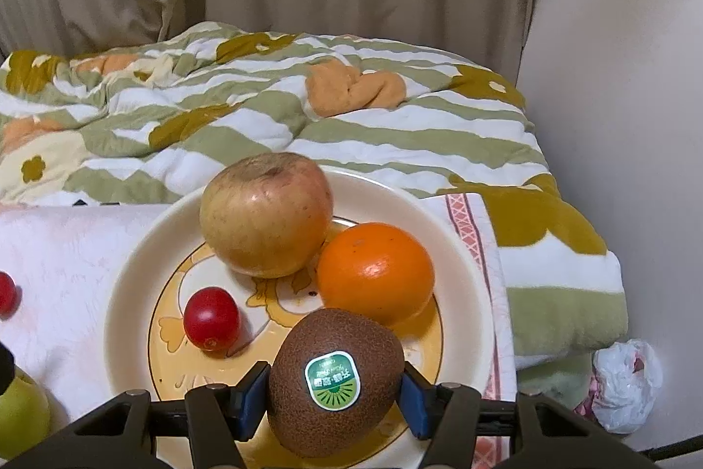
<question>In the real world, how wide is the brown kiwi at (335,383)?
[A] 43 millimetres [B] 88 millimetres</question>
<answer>A</answer>
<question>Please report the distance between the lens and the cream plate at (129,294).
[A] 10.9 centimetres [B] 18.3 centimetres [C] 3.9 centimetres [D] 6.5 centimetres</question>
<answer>B</answer>
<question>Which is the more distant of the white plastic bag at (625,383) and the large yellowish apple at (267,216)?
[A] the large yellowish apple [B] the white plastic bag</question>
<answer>B</answer>
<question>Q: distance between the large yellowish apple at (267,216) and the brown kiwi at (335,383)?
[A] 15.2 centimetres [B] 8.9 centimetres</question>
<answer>B</answer>
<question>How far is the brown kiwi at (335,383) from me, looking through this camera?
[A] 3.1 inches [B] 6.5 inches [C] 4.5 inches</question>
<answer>C</answer>
